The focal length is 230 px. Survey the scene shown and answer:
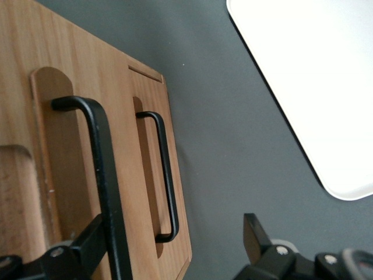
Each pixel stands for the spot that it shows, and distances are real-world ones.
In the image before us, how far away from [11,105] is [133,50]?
333mm

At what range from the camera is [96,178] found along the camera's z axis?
134 millimetres

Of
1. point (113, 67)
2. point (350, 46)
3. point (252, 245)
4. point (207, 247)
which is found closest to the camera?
point (252, 245)

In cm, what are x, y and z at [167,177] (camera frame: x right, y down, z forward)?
(-2.7, 4.8, 29.1)

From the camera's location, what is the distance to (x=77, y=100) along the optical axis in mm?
141

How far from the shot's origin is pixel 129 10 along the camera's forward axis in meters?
0.417

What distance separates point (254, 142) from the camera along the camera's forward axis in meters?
0.376

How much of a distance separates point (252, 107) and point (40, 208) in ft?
1.057

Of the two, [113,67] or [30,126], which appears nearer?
[30,126]

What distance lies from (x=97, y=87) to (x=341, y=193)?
0.372 m

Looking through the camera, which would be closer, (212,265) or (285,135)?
(285,135)

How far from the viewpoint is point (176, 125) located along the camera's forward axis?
41.0 cm

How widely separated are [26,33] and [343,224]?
1.472ft

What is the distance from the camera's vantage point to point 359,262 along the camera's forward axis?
0.829 ft

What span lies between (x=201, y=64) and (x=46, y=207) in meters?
0.327

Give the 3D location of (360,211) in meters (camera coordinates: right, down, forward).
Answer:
(0.262, 0.109, 0.340)

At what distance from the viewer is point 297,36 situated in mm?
344

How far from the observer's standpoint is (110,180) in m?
0.137

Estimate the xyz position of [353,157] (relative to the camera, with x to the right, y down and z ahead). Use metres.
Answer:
(0.249, 0.025, 0.336)

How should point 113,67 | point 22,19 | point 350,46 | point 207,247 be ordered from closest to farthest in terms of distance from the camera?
1. point 22,19
2. point 113,67
3. point 350,46
4. point 207,247

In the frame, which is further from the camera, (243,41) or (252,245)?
(243,41)

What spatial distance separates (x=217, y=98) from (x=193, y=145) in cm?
9.3

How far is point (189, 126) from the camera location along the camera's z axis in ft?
1.326
